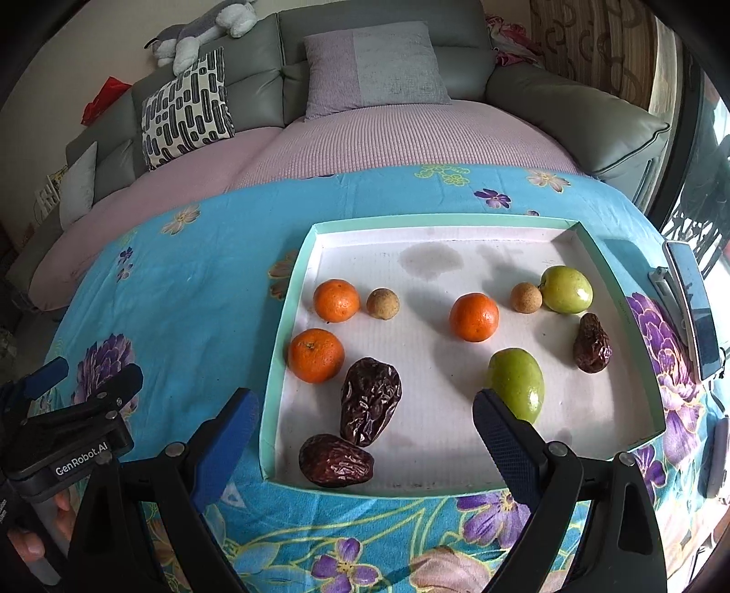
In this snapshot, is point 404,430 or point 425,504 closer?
point 425,504

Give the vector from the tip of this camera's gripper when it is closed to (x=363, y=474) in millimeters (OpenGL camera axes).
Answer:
(-1, -56, -13)

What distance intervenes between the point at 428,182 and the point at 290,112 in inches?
29.93

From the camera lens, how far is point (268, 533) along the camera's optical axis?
5.34 inches

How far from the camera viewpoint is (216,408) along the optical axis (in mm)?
196

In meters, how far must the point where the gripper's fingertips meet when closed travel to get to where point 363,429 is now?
0.044

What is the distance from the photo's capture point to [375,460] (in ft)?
0.534

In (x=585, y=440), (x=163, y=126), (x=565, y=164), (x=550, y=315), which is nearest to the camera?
(x=585, y=440)

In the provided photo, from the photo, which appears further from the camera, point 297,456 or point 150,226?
point 150,226

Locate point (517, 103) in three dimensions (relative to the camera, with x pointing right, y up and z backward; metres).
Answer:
(0.427, 0.583, -0.523)

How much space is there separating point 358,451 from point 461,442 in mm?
68

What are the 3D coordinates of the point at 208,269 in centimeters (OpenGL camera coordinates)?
(-19.0, 5.5, -30.2)

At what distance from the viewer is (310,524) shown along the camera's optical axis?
0.140 m

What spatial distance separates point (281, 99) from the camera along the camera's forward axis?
2.440ft

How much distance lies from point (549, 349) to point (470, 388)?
0.076 metres

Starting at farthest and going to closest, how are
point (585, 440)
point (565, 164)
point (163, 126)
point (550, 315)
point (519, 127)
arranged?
point (163, 126) → point (519, 127) → point (565, 164) → point (550, 315) → point (585, 440)

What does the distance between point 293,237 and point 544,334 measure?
277 mm

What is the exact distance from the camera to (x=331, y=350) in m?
0.183

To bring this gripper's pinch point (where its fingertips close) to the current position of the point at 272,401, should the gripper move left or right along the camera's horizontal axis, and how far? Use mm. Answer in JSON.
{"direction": "left", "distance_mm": 61}

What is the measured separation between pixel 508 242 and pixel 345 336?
0.622 feet

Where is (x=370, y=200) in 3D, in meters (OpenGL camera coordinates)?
(0.008, 0.141, -0.327)

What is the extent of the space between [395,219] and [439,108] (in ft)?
1.723

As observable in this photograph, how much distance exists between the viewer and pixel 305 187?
371mm

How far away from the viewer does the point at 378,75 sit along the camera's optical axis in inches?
21.33

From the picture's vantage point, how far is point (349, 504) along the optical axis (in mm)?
148

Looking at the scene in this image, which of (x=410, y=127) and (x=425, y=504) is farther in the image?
(x=410, y=127)

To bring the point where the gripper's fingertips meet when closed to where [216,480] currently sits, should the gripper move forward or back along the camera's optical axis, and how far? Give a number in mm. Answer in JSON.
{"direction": "back", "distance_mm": 62}
